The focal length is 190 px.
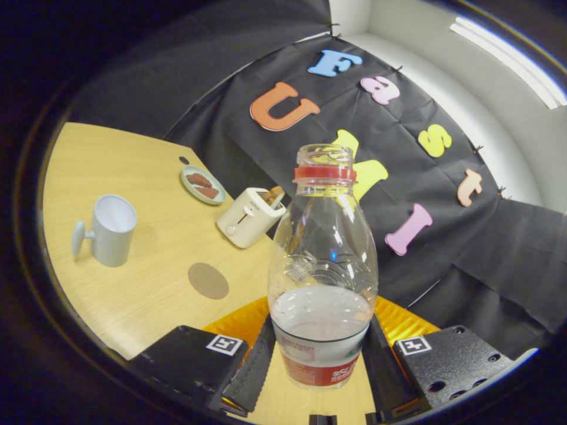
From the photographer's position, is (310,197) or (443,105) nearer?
(310,197)

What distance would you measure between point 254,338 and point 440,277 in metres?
1.183

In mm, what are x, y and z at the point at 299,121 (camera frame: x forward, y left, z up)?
(848, -56, 511)

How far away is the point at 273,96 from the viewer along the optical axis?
85.2 cm

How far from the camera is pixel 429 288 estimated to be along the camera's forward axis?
2.619ft

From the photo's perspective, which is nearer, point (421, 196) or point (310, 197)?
point (310, 197)

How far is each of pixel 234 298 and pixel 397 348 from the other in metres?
0.360

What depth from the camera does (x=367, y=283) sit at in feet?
0.263

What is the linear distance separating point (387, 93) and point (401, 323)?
1242 millimetres

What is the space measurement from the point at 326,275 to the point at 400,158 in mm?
992

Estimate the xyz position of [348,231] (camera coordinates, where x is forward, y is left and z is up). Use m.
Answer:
(0.082, -0.028, -0.010)

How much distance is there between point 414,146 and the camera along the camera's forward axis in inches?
31.43

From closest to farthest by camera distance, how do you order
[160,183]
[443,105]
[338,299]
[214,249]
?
[338,299] < [214,249] < [160,183] < [443,105]

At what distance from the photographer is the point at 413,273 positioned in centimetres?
81.9

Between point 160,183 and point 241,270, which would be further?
point 160,183

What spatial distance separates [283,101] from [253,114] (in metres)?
0.176

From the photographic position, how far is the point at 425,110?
771 millimetres

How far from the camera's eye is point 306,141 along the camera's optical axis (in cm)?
85.0

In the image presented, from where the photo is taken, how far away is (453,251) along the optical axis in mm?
776

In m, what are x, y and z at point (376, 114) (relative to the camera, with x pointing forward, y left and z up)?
(0.813, -0.457, 0.606)

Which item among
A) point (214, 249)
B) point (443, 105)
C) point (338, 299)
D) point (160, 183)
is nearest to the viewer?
point (338, 299)

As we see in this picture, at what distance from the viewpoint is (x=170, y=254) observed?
1.097 feet

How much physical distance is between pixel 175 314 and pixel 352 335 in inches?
11.03
